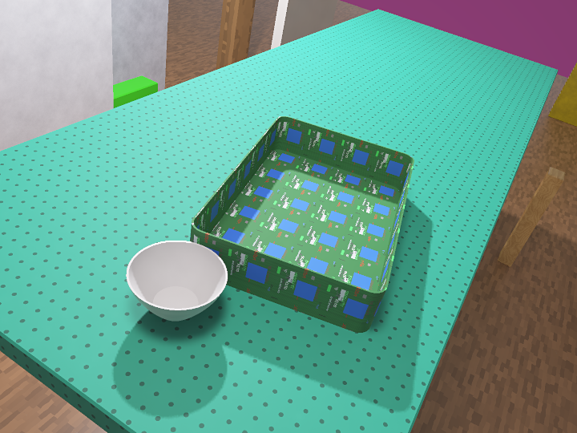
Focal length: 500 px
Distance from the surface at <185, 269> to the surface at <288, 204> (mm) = 200
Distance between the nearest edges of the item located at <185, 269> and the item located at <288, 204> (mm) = 6
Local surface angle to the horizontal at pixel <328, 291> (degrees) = 90
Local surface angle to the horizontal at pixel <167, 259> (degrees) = 61
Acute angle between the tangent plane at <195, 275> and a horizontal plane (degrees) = 56
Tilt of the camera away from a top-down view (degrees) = 54
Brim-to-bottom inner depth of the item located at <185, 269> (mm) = 40
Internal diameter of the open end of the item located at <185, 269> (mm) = 87
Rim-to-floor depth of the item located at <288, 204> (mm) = 55
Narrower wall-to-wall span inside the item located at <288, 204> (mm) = 201
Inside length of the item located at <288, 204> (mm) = 300
